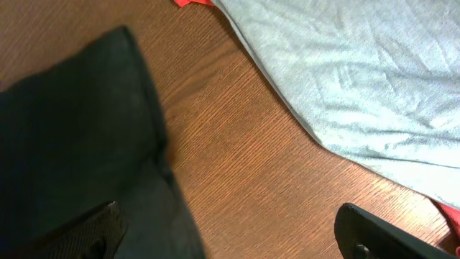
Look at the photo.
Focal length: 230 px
The end-effector-frame vertical offset from the gripper line to the light grey-blue garment at (356, 57) comes out to 4.3 cm up.
The distance separating the black fabric at (83, 132) from the fingertips is 22.4 cm.
The side of the gripper that the light grey-blue garment at (356, 57) is on is the right.
The gripper's remaining advance to be level with the light grey-blue garment at (356, 57) is 14.3 cm.
